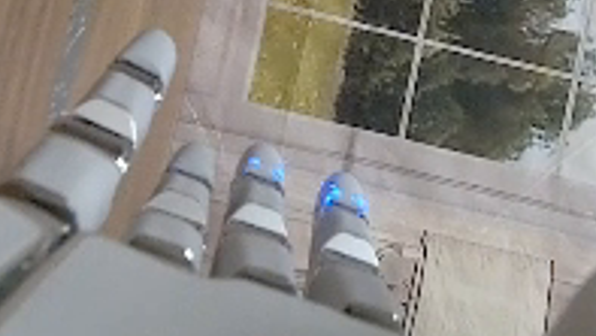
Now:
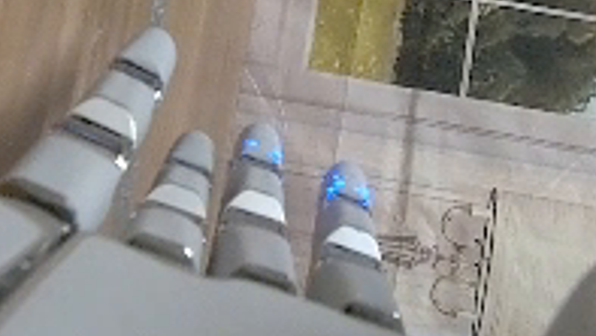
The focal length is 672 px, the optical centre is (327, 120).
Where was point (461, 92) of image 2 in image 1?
[400, 133]
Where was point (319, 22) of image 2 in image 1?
[261, 55]
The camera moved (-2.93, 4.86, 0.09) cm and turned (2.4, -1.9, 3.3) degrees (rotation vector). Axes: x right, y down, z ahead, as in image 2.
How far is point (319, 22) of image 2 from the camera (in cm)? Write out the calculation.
In image 1: (261, 55)
Lens distortion: small, but non-square pixels can throw off triangulation
Depth ~ 53.7 cm
